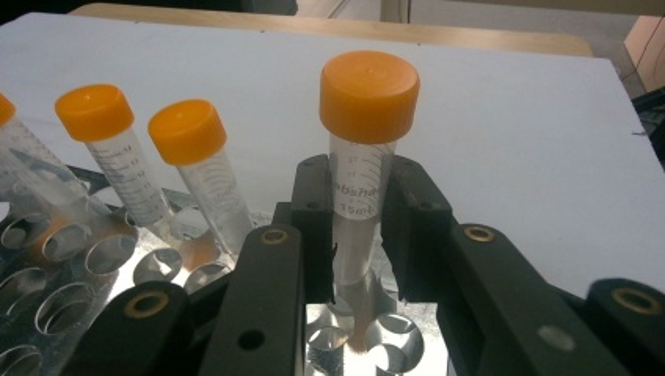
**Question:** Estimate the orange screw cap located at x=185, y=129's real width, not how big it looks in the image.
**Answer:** 0.8 in

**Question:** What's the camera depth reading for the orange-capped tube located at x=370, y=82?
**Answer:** 2.4 in

